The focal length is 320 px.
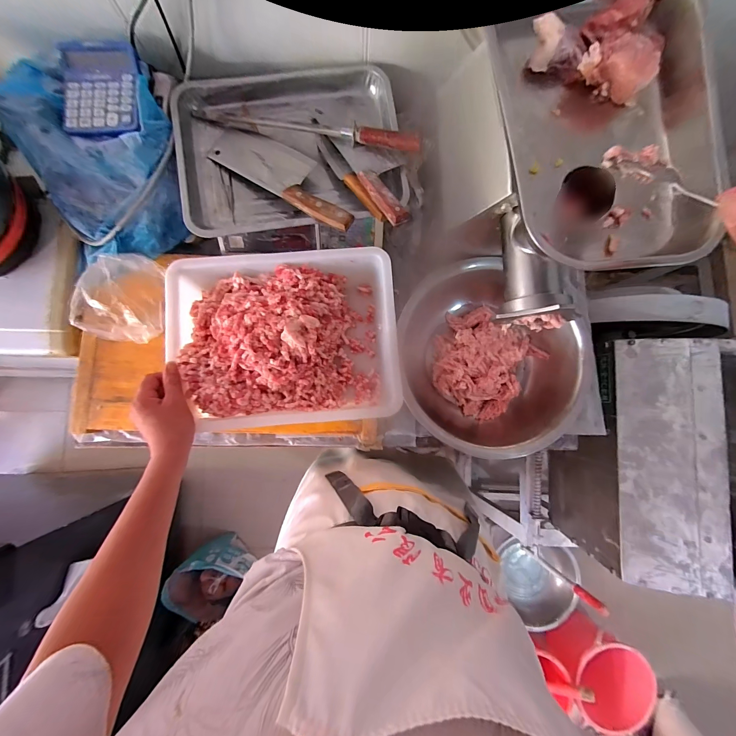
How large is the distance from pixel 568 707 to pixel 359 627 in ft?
5.485

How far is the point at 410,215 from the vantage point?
67.1 cm

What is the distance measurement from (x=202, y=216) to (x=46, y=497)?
1292mm

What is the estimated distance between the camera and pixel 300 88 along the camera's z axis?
24.32 inches

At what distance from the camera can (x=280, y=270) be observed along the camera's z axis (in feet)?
1.785

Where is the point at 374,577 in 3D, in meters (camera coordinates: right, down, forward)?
(0.006, 0.184, 0.279)

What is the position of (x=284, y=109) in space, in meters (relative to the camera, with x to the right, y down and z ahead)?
(-0.158, -0.486, 0.595)

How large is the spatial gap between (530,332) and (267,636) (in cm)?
67.8

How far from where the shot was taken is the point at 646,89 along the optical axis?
33.2cm

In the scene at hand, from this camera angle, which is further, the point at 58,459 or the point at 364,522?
the point at 58,459

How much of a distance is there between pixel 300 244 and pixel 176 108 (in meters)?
0.301

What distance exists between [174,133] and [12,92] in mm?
233

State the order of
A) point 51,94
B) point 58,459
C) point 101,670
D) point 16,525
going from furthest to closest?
point 58,459
point 16,525
point 51,94
point 101,670

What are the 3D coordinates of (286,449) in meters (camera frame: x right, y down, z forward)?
(-0.394, 0.397, 1.541)

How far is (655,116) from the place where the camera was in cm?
33.1

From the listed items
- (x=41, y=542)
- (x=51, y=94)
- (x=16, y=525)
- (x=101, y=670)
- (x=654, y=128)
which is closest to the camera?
(x=101, y=670)

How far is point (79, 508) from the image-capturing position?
1165mm

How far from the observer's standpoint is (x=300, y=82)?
61.6 cm

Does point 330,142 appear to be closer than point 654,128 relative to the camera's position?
No

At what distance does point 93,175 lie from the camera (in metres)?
0.555

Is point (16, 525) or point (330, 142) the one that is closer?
point (330, 142)

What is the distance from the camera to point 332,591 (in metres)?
0.261

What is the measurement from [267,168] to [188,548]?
147.8 cm
